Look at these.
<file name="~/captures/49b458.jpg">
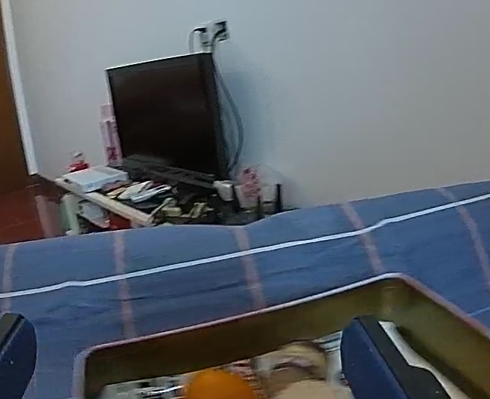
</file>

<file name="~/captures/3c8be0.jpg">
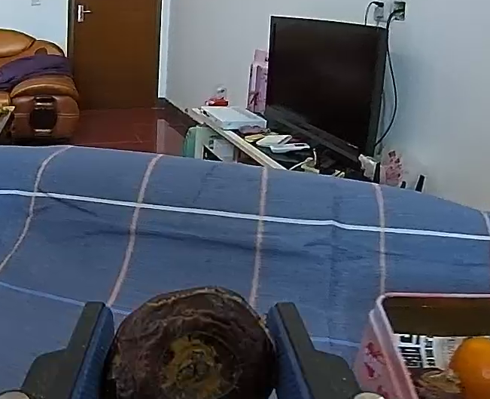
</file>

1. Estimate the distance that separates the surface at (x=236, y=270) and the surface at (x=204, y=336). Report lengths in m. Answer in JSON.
{"value_m": 0.21}
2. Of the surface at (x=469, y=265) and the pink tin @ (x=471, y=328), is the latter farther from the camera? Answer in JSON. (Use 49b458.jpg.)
{"value": false}
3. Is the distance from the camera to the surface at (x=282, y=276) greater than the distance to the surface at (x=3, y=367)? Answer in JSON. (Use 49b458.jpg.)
{"value": true}
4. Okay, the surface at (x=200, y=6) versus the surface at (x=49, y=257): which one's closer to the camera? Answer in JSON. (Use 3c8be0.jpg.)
{"value": "surface at (x=49, y=257)"}
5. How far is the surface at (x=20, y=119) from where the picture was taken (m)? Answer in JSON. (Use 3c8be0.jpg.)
{"value_m": 2.88}
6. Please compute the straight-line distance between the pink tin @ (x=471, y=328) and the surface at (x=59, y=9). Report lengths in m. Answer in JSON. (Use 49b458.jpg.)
{"value_m": 3.20}
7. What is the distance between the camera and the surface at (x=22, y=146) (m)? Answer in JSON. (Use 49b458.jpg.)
{"value_m": 4.06}
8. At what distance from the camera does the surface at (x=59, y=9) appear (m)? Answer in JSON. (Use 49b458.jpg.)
{"value_m": 2.77}
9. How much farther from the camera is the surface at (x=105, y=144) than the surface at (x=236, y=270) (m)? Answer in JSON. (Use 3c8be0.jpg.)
{"value_m": 2.91}
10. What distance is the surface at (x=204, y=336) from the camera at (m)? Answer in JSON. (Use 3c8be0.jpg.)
{"value_m": 0.10}
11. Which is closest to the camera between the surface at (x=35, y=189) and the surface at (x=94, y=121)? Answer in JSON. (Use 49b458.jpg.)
{"value": "surface at (x=94, y=121)"}
